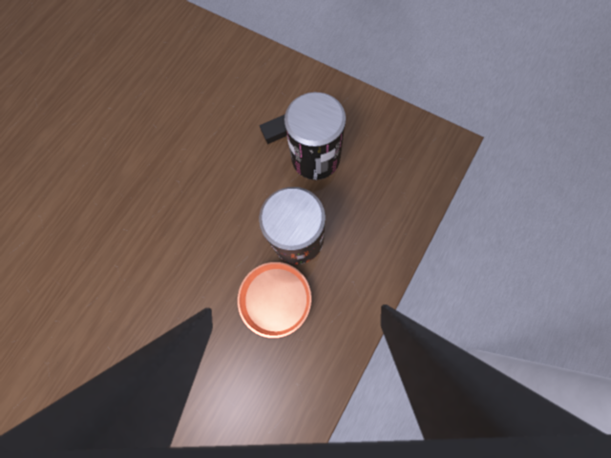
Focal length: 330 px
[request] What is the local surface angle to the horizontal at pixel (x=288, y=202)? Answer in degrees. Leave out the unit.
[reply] 0
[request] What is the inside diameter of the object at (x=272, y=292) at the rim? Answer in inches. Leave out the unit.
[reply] 3.6
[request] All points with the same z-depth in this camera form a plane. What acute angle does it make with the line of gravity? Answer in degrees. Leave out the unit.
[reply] 75
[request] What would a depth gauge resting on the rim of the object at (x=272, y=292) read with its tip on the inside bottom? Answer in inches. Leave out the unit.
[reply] 0.7
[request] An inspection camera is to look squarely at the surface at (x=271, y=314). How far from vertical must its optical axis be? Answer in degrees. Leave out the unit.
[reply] 0
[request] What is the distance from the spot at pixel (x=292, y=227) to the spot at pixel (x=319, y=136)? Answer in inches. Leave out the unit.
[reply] 4.5
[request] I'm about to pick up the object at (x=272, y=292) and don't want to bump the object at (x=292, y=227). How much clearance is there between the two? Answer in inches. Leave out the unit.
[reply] 0.2
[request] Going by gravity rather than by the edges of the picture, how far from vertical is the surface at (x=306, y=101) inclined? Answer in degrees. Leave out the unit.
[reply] 90
